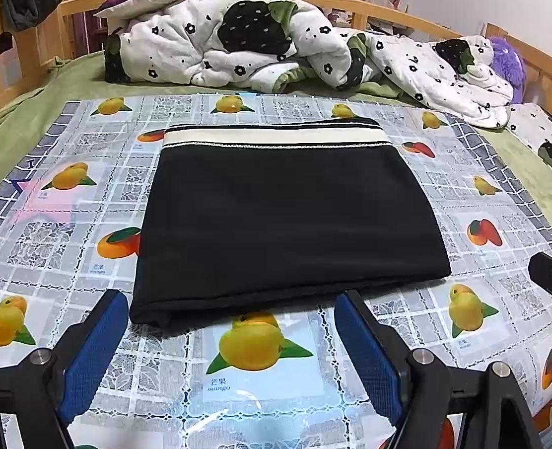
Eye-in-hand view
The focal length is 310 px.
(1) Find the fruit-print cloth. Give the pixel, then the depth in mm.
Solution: (37, 235), 281 millimetres
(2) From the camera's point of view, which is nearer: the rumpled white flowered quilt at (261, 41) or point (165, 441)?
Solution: Point (165, 441).
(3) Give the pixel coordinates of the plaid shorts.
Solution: I can't spot any plaid shorts.
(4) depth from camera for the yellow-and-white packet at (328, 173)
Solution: This image doesn't seem to have a yellow-and-white packet in it.
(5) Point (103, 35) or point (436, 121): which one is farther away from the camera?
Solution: Farther: point (103, 35)
